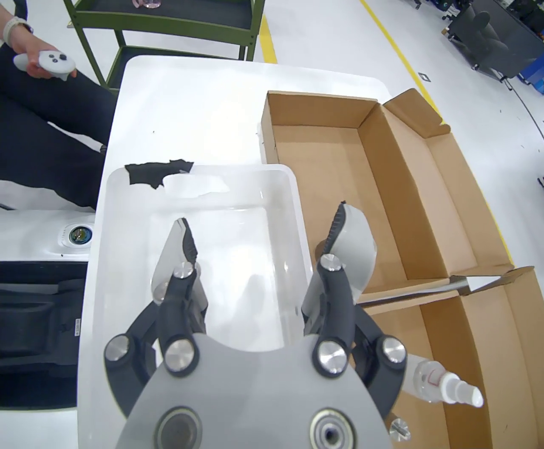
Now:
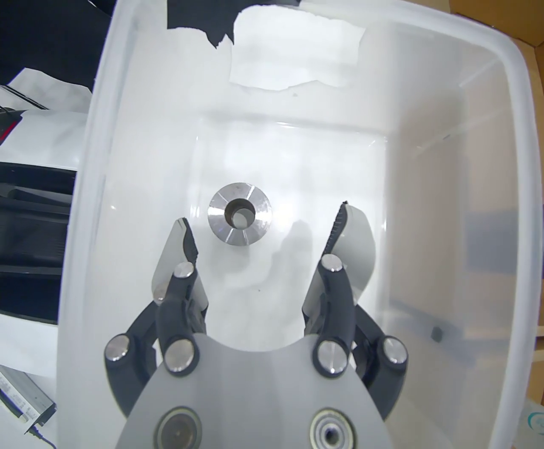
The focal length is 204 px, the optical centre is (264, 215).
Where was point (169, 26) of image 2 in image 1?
[130, 183]
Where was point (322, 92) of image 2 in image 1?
[217, 194]
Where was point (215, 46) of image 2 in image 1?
[155, 188]
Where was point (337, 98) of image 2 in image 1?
[226, 195]
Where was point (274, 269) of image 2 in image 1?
[209, 299]
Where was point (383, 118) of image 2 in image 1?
[257, 199]
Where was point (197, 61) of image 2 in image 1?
[146, 193]
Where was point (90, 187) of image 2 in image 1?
[102, 266]
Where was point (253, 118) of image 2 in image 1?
[184, 210]
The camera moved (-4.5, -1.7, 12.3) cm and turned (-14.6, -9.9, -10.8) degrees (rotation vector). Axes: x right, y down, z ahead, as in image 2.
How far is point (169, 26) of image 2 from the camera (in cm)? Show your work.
In image 1: (130, 183)
Lens distortion: too large to triangulate
Estimated depth ≈ 9.8 cm
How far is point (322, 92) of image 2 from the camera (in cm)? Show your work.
In image 1: (217, 194)
Lens distortion: small
Corrected for the turn = (217, 194) rotated by (14.6, 9.9, 10.8) degrees = (261, 134)
Shift in x = 261 - 322 = -61 px
Pixels from centre = 261 - 264 = -3 px
Depth = (focal length × move right - pixels from centre × move ahead) / shift = (204 × (-4.5) - (-3) × 12.3) / (-61) = (-918 - (-36.9)) / (-61) = -881.1 / (-61) = 14.4 cm
